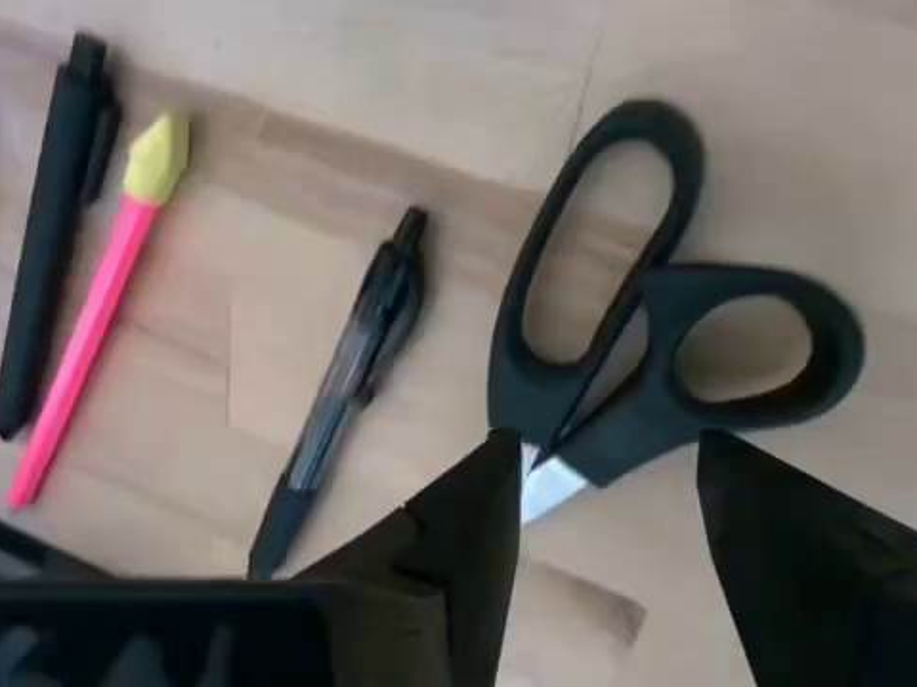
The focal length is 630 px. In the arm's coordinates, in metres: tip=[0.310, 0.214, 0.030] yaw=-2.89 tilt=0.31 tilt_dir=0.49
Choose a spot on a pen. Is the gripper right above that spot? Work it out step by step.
Pen: at (341, 397)
Where the gripper would land: (637, 384)
Offset right in the image ≈ -0.074 m
Offset up in the image ≈ -0.015 m
Image right, in the arm's axes = (cos(yaw), sin(yaw)) = (cos(-2.89), sin(-2.89)) = (-0.969, -0.249)
Image up, in the arm's axes = (-sin(yaw), cos(yaw)) = (0.249, -0.969)
Move = offset right × image right + offset up × image up = -0.074 × (-0.969, -0.249) + (-0.015) × (0.249, -0.969) = (0.068, 0.033) m
Goal = tip + move = (0.310, 0.214) + (0.068, 0.033) = (0.378, 0.247) m
Distance to move = √(0.068² + 0.033²) = 0.076 m
Lined up (within 0.02 m)? 0.076 ≥ 0.02, so no
